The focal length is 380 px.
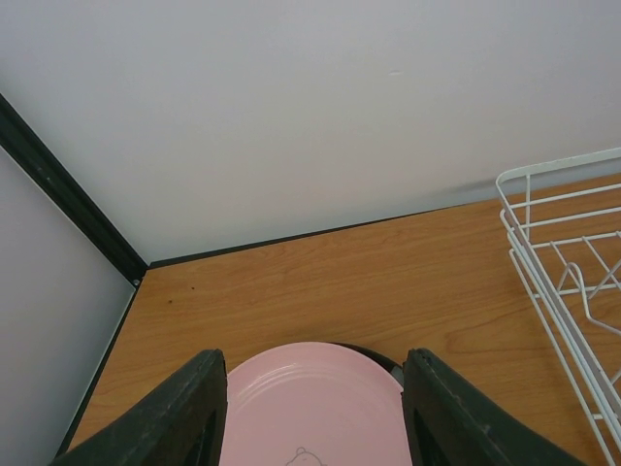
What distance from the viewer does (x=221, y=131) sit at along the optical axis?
47.2cm

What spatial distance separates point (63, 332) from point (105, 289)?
9.6 cm

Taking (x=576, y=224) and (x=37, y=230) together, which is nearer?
(x=576, y=224)

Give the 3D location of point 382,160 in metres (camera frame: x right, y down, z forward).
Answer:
(0.097, -0.095, 0.489)

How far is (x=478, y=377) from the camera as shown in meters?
0.340

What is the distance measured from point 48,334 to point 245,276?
26.5cm

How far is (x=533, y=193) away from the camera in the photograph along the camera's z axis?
0.481 metres

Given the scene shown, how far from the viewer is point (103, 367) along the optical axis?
1.787 ft

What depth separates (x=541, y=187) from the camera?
0.496 m

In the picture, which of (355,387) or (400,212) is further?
(400,212)

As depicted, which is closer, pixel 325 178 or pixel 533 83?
pixel 533 83

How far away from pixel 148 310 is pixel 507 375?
1.477 feet

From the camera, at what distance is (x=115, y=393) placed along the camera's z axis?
1.463 ft

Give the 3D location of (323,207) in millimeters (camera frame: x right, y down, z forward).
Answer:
(23, -39, 547)

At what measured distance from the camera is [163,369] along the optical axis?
45.1cm

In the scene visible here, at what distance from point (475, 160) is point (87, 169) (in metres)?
0.522

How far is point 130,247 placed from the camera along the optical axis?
624 millimetres
